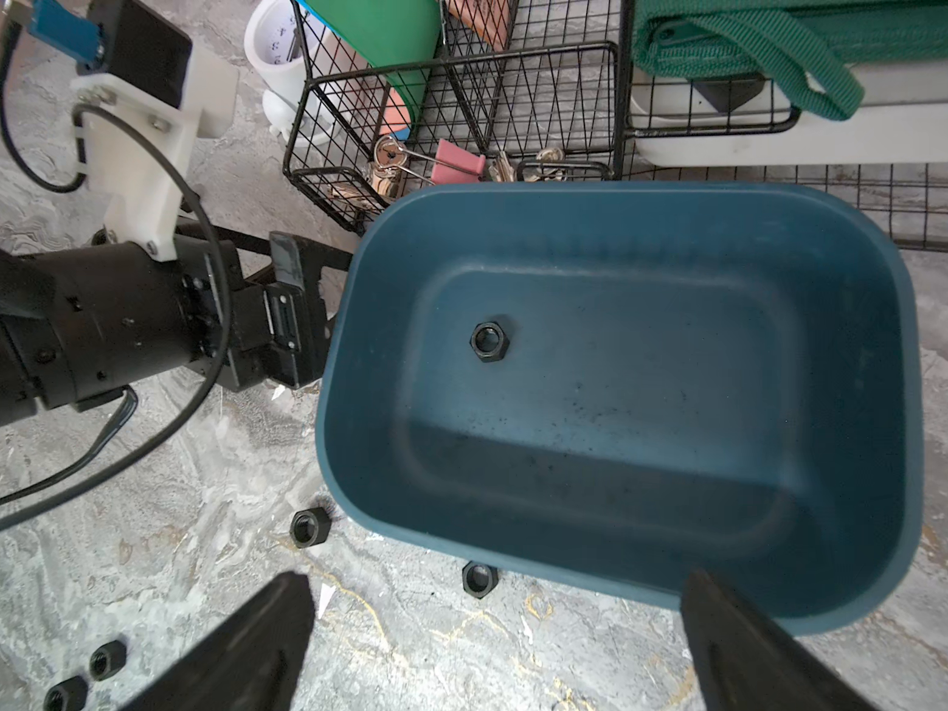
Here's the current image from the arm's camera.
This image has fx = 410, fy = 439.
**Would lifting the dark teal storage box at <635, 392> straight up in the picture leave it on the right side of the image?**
yes

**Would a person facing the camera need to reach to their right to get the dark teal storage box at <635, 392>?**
no

